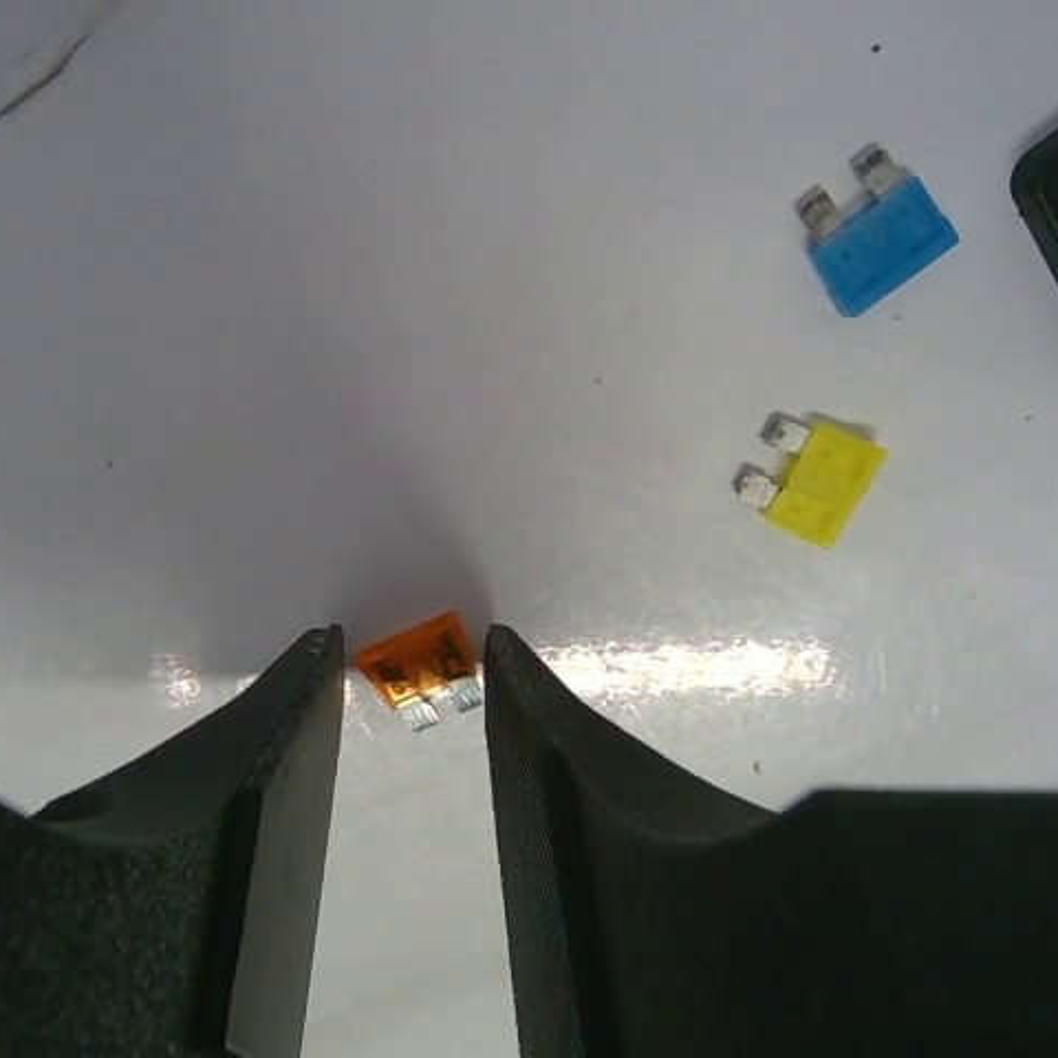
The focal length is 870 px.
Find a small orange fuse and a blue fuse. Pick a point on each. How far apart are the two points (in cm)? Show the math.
Small orange fuse: pixel (419, 671), depth ~ 15.0 cm
Blue fuse: pixel (865, 254), depth ~ 13.1 cm
Difference across the image ~ 9.5 cm
Depth difference = 15.0 - 13.1 = 1.9 cm
Straight-line distance = sqrt(difference across the image**2 + depth difference**2) = sqrt(9.5**2 + 1.9**2) = 9.7 cm
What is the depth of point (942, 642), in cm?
15.7
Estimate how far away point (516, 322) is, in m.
0.134
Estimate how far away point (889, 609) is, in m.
0.154
